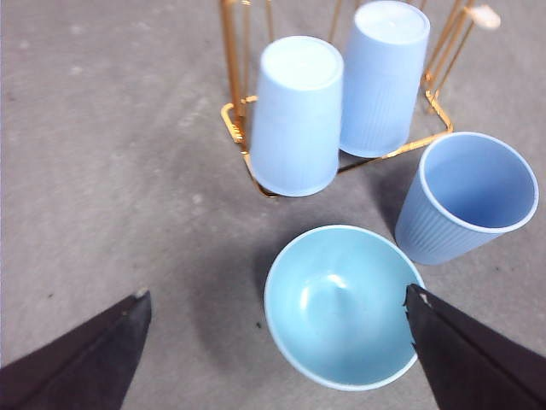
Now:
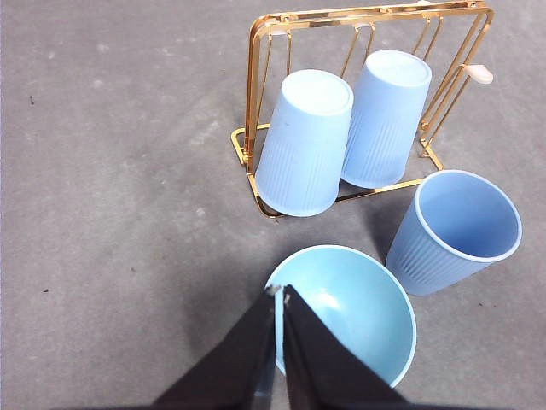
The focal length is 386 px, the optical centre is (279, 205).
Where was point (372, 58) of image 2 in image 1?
[361, 13]
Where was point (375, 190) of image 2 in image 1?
[379, 157]
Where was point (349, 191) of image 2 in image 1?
[351, 161]
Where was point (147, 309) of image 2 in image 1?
[153, 305]
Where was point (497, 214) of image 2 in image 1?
[511, 177]
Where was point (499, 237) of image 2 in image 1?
[513, 203]
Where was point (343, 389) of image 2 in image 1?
on the gripper
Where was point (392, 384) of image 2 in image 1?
[406, 366]
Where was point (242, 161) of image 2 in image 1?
[235, 140]
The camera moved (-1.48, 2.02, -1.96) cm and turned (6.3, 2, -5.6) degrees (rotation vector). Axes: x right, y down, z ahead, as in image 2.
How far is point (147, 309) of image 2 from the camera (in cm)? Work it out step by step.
Same point in image 1: (153, 305)
Lens distortion: small
Corrected for the turn = (153, 305) rotated by (-6.3, -2, 5.6) degrees = (122, 339)
Parallax in y = 339 − 309 = 30 px
Pixels from centre = 339 − 205 = 134 px
Depth = (focal length × move down − pixels from centre × move ahead) / parallax = (386 × 2.02 − 134 × (-1.96)) / 30 = (779.72 − (-262.64)) / 30 = 1042.36 / 30 = 34.7 cm
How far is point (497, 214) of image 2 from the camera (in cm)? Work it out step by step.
Same point in image 1: (511, 177)
Lens distortion: small
Corrected for the turn = (511, 177) rotated by (-6.3, -2, 5.6) degrees = (493, 241)
Parallax in y = 241 − 214 = 27 px
Pixels from centre = 241 − 205 = 36 px
Depth = (focal length × move down − pixels from centre × move ahead) / parallax = (386 × 2.02 − 36 × (-1.96)) / 27 = (779.72 − (-70.56)) / 27 = 850.28 / 27 = 31.5 cm
